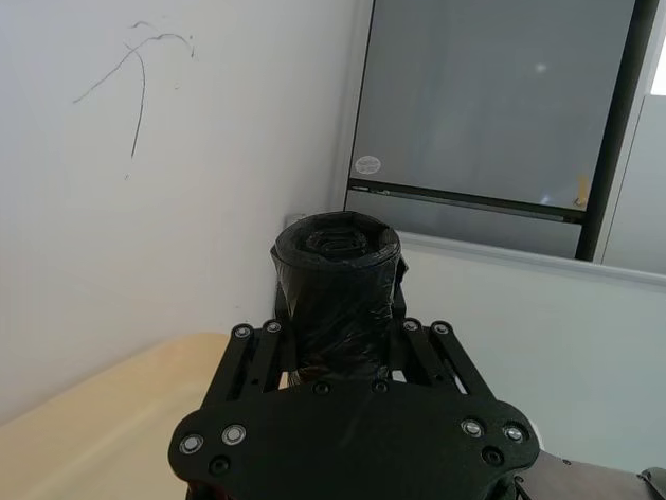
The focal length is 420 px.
<question>How far into the scene is the garbage bag at [337, 270], counting from the camera, in centimeters? No need to be exact. Number only.</question>
<answer>15</answer>
<question>Tell me if the surface at [129, 123] is nearer to the camera than 30 cm. Return a boolean.</question>
<answer>False</answer>
<question>What's the distance to the surface at [52, 46] from the camera position, in centimeters? No need to be exact. Number only.</question>
<answer>35</answer>
